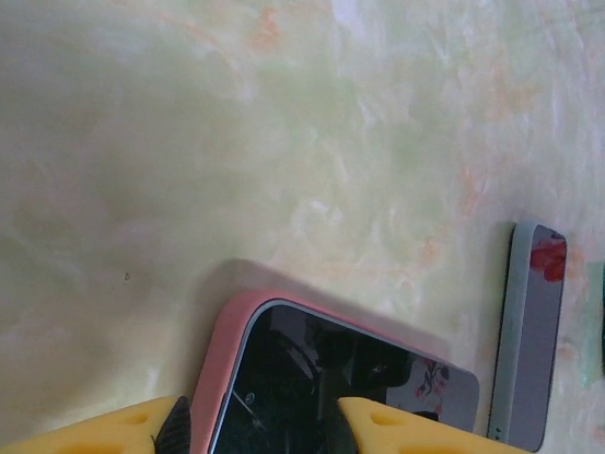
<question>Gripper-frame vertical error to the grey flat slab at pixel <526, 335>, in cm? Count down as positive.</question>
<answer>9.4</answer>
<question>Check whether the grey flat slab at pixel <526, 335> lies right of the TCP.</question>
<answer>Yep</answer>
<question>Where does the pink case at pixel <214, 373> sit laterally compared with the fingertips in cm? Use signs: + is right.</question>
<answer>-1.2</answer>
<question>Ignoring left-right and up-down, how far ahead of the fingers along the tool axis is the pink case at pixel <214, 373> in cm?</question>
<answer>1.5</answer>
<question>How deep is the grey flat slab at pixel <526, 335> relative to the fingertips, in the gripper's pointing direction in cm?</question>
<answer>13.5</answer>
